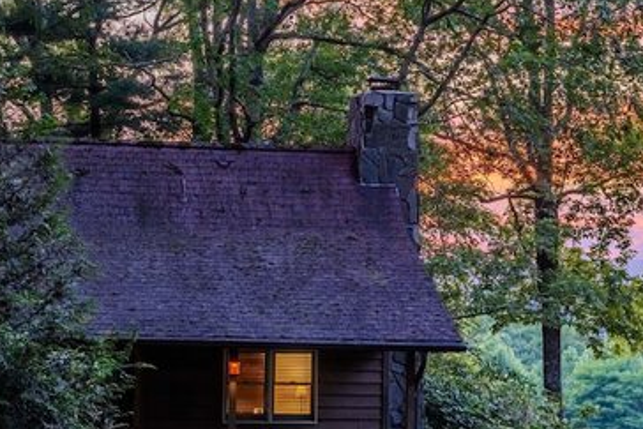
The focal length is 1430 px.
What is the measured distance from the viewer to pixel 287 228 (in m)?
20.6

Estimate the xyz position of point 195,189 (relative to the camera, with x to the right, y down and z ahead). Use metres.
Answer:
(-1.87, -0.37, 21.03)

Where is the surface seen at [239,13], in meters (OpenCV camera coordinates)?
(-1.73, -4.23, 29.91)

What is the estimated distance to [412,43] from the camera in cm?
2920

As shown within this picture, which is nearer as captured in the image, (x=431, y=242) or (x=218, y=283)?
(x=218, y=283)

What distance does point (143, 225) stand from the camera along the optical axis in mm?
20226

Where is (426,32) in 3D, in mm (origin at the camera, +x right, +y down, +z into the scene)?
(2288, -3964, 31065)

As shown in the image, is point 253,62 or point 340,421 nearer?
point 340,421

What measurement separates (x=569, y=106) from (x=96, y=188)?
1320 cm

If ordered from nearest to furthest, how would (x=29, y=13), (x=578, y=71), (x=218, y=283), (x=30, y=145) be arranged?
(x=30, y=145)
(x=218, y=283)
(x=578, y=71)
(x=29, y=13)

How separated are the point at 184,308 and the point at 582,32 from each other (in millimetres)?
13162

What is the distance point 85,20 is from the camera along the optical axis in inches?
1319

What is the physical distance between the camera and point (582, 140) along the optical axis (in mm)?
29306

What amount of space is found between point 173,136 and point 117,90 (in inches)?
78.1

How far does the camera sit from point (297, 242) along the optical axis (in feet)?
66.5

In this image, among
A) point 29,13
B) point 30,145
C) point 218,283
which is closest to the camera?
point 30,145

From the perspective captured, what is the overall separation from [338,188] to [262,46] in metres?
8.92

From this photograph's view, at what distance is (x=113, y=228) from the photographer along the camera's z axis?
65.8ft

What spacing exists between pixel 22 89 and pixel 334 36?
7.08 m

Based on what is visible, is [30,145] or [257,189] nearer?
[30,145]

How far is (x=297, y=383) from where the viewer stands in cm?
2064

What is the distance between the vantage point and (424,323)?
18.7 meters

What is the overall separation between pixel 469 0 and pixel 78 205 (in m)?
12.4
